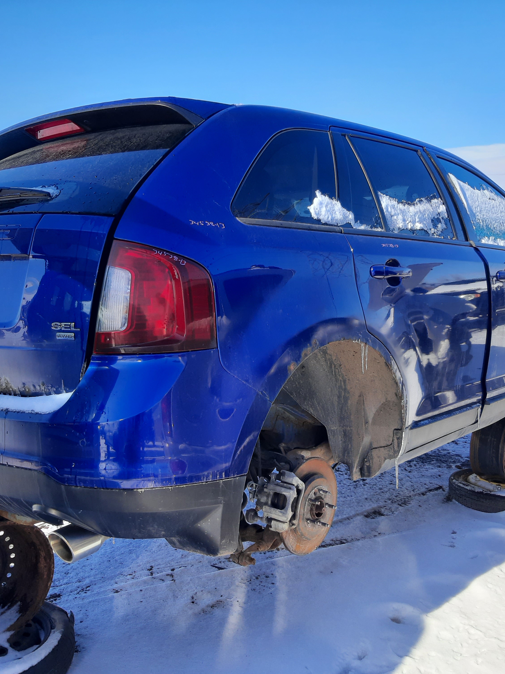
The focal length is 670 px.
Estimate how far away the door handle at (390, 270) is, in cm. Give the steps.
Opposite edges: (369, 271), (411, 272)
True size ≈ 14.0 cm
Apparent size = √((411 − 369)² + (272 − 271)²) = 42 px
Distance from the camera = focal length × true size ÷ apparent size = 670 × 14.0 ÷ 42 = 223.3 cm
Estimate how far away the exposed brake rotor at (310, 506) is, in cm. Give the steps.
Opposite edges: (321, 458), (300, 555)
True size ≈ 32.1 cm
Apparent size = √((321 − 300)² + (555 − 458)²) = 99 px
Distance from the camera = focal length × true size ÷ apparent size = 670 × 32.1 ÷ 99 = 217.2 cm
